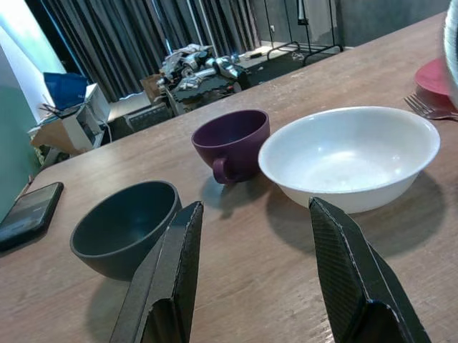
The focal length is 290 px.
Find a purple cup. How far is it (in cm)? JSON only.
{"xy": [232, 145], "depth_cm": 31.1}
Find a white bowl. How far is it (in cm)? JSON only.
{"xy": [351, 155], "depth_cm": 31.9}
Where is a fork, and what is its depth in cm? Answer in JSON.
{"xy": [429, 108], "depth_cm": 36.7}
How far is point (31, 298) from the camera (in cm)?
29.4
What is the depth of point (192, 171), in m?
0.420
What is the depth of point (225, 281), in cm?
23.7
